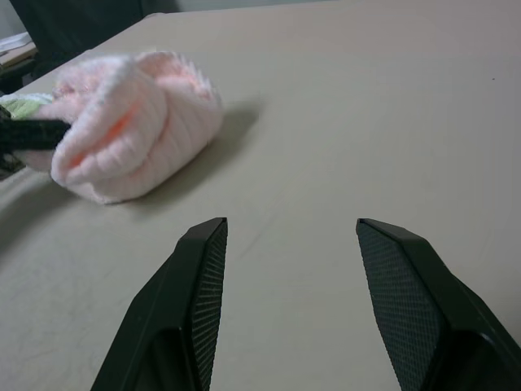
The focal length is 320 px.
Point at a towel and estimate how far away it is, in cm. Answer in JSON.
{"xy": [133, 122], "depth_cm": 24.2}
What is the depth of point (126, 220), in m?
0.261
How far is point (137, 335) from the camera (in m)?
0.059
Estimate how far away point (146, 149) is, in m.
0.253
